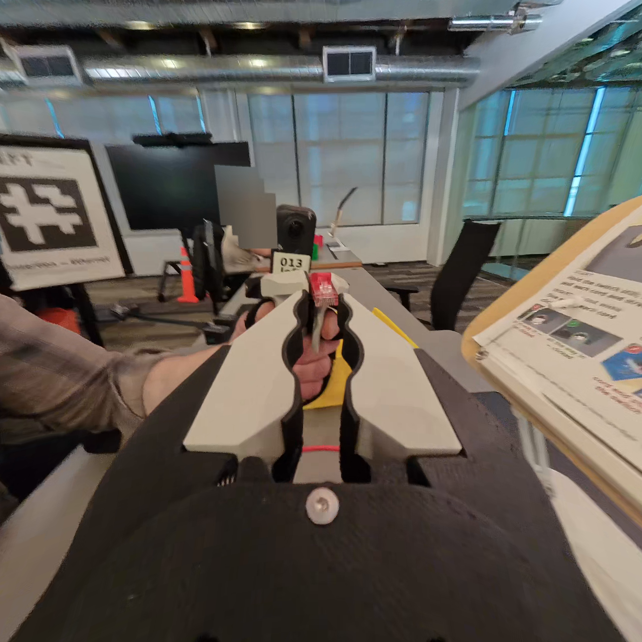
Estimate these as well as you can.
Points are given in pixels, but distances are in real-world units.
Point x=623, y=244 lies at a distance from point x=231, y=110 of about 522.9 centimetres.
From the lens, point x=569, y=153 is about 456.4 centimetres away.
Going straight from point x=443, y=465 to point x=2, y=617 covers 41.4 centimetres.
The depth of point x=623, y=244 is 24.0 centimetres.
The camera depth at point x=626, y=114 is 431.1 centimetres.
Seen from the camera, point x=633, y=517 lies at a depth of 14.4 centimetres.
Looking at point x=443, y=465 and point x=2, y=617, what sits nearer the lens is point x=443, y=465.
